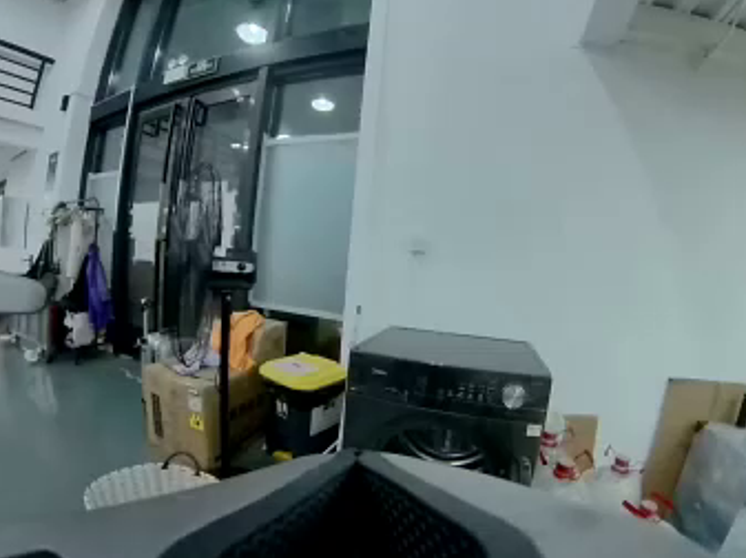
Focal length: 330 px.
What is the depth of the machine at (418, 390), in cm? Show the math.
Physical size ~ 58.0 cm
Edges: (348, 376), (545, 417)
Size in pixels = sqrt((545 - 348)**2 + (417 - 376)**2) = 201 px
Distance from the camera = focal length * physical size / size in pixels = 330 * 58.0 / 201 = 95.2 cm
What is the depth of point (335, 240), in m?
2.162
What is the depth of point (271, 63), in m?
2.134
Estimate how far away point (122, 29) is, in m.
3.010
